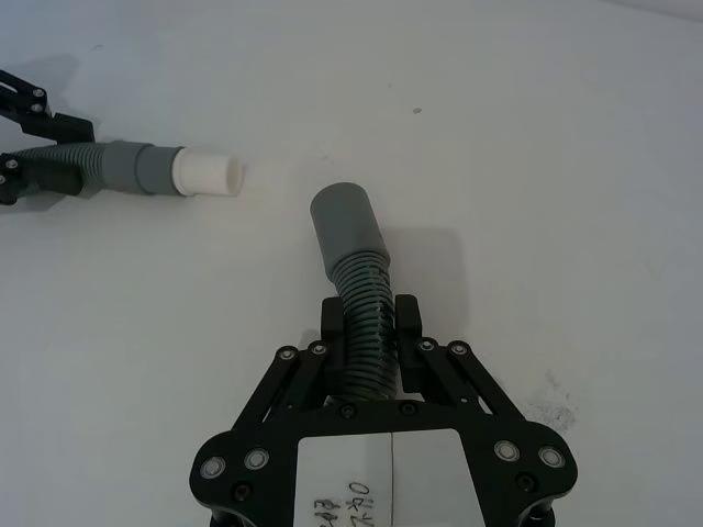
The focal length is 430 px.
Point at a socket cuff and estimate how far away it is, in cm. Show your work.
Location: (342, 224)
Opposite edges: (317, 234), (374, 217)
Span in pixels = √((374 − 317)² + (234 − 217)²) = 59 px
Physical span ≈ 2.5 cm
Depth = focal length × physical span ÷ span in pixels = 430 × 2.5 ÷ 59 = 18.2 cm
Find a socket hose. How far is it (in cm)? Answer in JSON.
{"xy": [360, 280], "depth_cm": 16.9}
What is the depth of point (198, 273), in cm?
19.1
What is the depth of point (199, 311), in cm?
18.2
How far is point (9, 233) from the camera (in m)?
0.214
